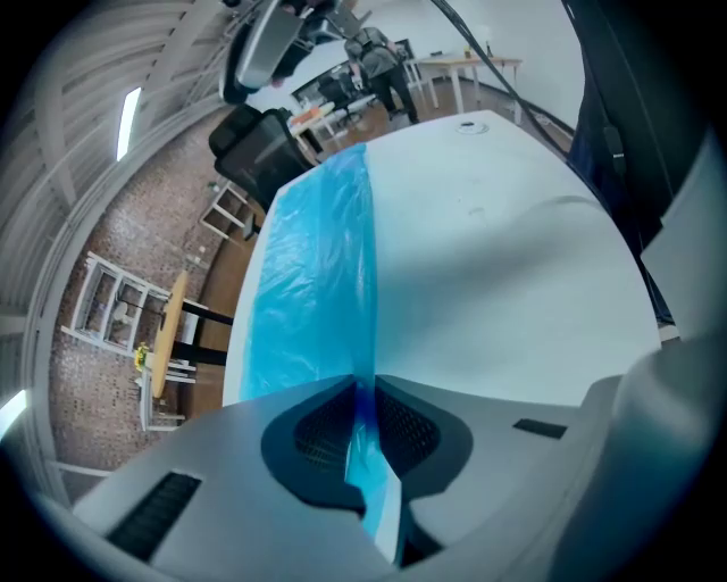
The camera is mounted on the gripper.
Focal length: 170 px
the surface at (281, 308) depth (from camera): 23.7 cm
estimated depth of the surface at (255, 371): 21.3 cm
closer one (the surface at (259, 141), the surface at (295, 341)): The surface at (295, 341)
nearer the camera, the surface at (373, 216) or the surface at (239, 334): The surface at (373, 216)
